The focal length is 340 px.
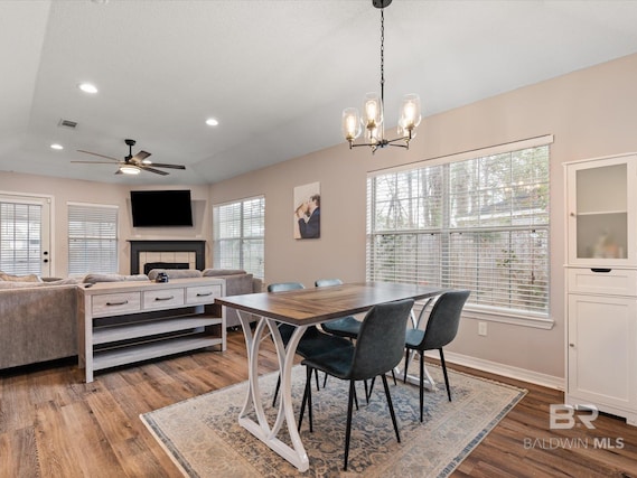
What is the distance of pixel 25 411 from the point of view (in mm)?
2372

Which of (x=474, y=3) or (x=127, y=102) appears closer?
(x=474, y=3)

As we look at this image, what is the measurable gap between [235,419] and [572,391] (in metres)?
2.42

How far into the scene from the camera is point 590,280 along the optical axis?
252 cm

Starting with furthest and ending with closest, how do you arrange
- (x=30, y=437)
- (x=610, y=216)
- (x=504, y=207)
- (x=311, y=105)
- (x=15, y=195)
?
(x=15, y=195)
(x=311, y=105)
(x=504, y=207)
(x=610, y=216)
(x=30, y=437)

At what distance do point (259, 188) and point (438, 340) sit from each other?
4316 millimetres

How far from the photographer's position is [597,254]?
2529 mm

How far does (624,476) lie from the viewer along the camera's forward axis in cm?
185

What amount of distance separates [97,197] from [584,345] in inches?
314

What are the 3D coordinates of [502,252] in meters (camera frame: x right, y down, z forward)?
(1.70, 0.12, 3.28)

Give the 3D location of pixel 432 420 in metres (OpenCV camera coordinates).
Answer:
(0.77, 1.23, 2.38)

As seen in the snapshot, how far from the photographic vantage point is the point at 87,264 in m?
6.81

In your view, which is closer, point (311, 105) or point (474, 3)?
point (474, 3)

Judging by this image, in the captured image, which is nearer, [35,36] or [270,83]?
[35,36]

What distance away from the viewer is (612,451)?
206 centimetres

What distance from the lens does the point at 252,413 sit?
2.42 meters

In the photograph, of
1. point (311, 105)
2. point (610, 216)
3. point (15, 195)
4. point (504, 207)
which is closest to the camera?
point (610, 216)

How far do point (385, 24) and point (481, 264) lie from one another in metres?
2.29

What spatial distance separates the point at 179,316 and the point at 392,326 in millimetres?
2890

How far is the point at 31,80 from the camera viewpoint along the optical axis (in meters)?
2.97

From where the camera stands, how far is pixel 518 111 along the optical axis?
10.3 ft

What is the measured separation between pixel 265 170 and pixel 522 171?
3.87m

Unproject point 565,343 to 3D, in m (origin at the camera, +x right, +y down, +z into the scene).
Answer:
(1.80, 0.76, 2.61)
